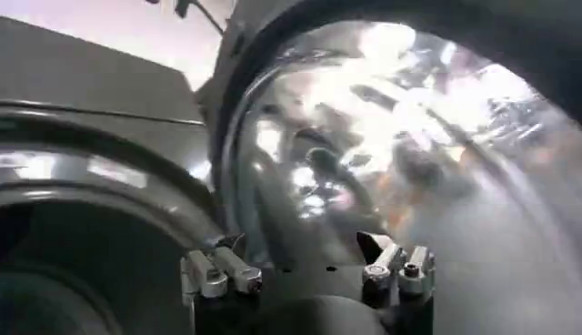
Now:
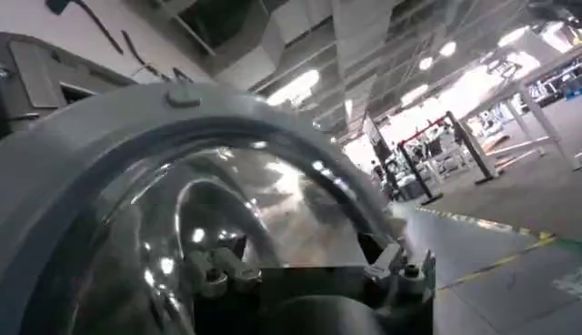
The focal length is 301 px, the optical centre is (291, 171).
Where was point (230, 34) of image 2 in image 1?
out of view
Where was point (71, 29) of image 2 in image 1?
[192, 27]
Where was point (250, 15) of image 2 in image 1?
out of view
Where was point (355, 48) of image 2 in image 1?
out of view
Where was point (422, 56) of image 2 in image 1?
out of view
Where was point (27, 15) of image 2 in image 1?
[167, 25]
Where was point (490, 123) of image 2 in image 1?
out of view
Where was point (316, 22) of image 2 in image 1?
out of view
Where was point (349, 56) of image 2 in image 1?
out of view
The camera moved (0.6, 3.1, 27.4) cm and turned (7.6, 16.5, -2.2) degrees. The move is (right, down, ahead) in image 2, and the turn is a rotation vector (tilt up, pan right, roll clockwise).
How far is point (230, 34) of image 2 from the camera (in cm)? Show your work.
In image 1: out of view, so can't triangulate
Depth by eye ≈ 533.0 cm
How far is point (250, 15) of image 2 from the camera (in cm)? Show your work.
In image 1: out of view, so can't triangulate
Depth by eye ≈ 517.9 cm
